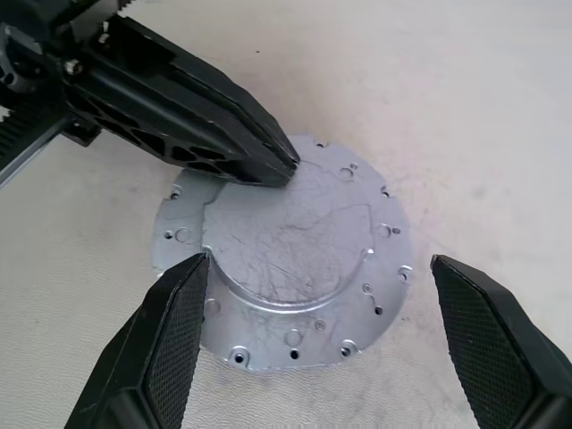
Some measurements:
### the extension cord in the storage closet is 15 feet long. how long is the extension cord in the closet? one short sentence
the extension cord is 15 feet long.

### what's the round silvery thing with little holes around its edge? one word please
plate

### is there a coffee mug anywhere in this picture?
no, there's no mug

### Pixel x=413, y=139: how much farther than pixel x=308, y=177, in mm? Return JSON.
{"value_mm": 75}

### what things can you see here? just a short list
a round metal plate, black gripper parts, a pale surface

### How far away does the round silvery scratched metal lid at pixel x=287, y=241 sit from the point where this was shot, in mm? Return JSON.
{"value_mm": 118}

